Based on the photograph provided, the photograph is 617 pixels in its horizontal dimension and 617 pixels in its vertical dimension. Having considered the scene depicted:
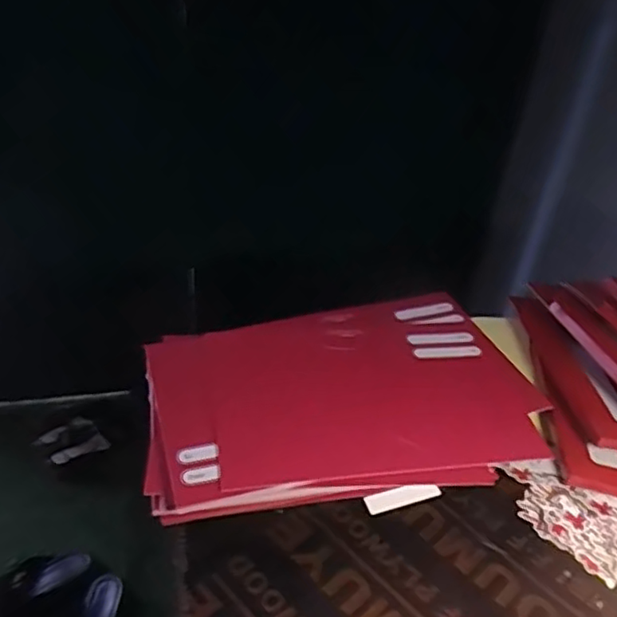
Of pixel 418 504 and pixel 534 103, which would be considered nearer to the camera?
pixel 418 504

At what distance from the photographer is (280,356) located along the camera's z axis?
54.7 centimetres

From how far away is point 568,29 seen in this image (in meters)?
1.25

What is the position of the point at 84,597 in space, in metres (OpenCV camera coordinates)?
(-0.413, 0.532, 1.143)

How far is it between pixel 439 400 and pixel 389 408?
4.6 cm

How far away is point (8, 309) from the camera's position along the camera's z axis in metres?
1.29

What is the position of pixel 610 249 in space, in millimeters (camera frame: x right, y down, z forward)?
(610, -118, 1254)

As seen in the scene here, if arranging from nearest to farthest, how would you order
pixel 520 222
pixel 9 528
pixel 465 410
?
pixel 465 410 < pixel 9 528 < pixel 520 222

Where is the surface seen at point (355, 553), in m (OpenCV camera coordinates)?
(0.033, 0.170, 0.430)

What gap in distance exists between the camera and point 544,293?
0.61 metres

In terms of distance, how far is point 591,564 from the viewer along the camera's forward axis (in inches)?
17.19

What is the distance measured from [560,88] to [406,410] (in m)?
1.05

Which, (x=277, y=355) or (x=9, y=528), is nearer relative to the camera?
(x=277, y=355)

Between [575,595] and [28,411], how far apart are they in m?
1.30

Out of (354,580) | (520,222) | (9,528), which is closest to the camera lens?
(354,580)

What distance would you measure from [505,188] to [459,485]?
3.848 feet

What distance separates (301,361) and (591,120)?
999mm

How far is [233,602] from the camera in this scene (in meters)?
0.39

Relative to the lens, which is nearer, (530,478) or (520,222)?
(530,478)

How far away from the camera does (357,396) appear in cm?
54.7

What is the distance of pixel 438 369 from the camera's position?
1.865 ft

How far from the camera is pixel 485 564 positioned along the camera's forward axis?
434mm

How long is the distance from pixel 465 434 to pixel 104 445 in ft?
3.61
